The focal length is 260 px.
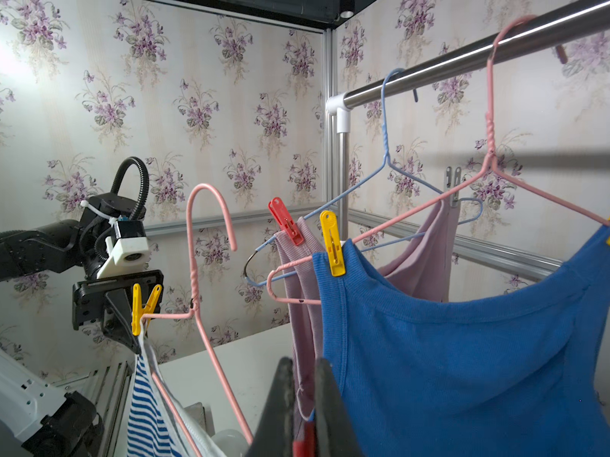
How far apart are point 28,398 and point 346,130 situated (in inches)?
26.99

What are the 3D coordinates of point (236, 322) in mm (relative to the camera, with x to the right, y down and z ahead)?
(-253, 324, 946)

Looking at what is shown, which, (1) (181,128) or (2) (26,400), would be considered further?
(1) (181,128)

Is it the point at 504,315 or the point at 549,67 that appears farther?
the point at 549,67

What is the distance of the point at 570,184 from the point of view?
1.378 ft

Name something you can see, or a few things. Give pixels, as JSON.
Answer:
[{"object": "blue hanger", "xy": [384, 131]}]

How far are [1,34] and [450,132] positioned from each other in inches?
39.64

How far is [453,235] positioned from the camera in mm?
405

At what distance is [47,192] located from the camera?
63.7cm

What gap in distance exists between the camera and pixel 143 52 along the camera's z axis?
663 millimetres

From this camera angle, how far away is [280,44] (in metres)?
0.809

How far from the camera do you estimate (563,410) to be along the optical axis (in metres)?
0.254

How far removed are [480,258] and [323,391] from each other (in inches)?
22.80

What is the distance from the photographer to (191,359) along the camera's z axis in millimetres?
791

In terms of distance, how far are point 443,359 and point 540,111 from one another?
44.9 cm

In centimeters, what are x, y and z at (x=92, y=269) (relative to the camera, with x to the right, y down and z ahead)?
(-31.0, 5.5, 37.0)

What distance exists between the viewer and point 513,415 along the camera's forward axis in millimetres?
270

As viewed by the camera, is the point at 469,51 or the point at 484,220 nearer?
the point at 469,51
